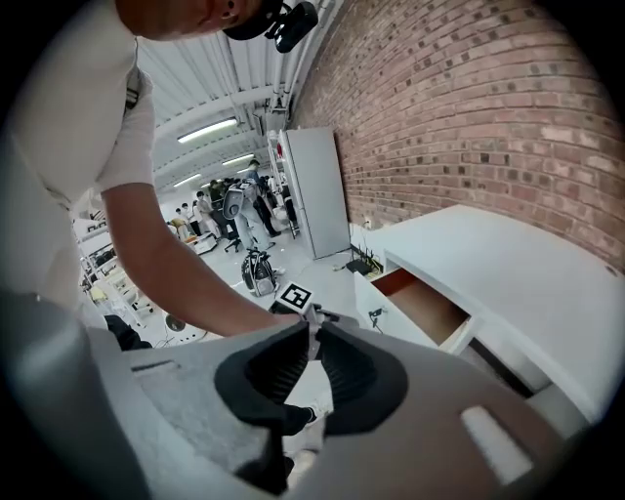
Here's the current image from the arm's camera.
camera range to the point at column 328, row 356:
9.2cm.
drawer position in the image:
column 421, row 303
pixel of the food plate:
Not visible.
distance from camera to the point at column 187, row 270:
16.8cm.
